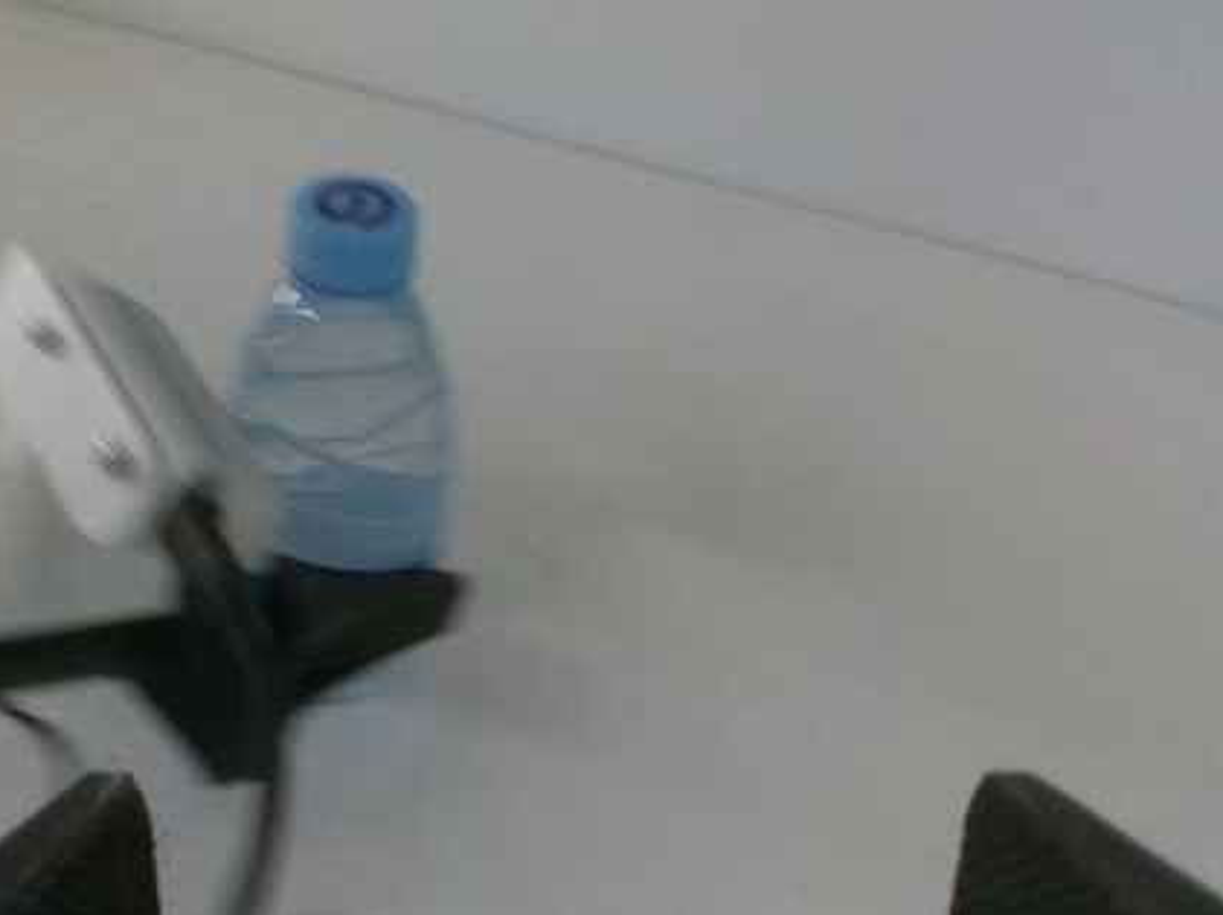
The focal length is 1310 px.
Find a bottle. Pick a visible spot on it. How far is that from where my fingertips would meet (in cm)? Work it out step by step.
Where the fingertips would meet: pixel (555, 870), depth ≈ 11.9 cm
Bottle: pixel (344, 396), depth ≈ 33.0 cm
Ahead = object depth - fingertip depth = 33.0 - 11.9 = 21.1 cm
Right of the fingertips ≈ -4.1 cm
Down from the fingertips ≈ -6.3 cm
Straight-line distance = √(ahead² + right² + down²) = √(21.1² + (-4.1)² + (-6.3)²) = 22.4 cm
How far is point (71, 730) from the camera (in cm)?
43.0
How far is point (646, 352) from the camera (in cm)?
53.0
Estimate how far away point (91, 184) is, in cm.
59.5
